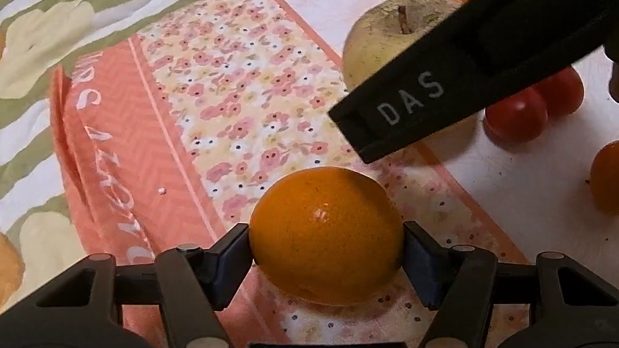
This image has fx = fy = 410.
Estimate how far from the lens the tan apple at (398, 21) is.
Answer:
176 mm
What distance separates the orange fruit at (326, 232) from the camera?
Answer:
124 mm
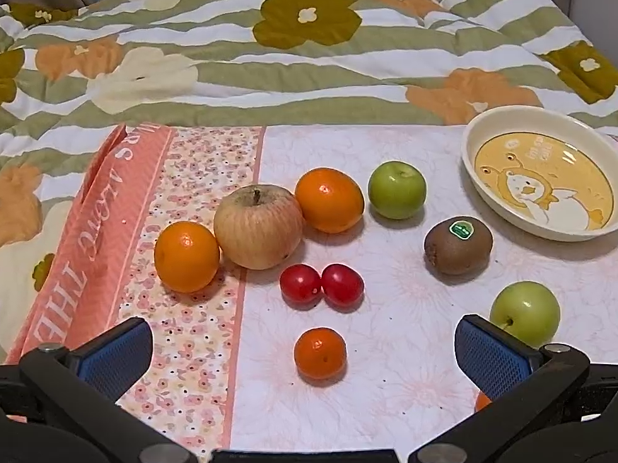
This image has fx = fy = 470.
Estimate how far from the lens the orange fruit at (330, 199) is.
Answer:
394 mm
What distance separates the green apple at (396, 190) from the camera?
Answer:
405 mm
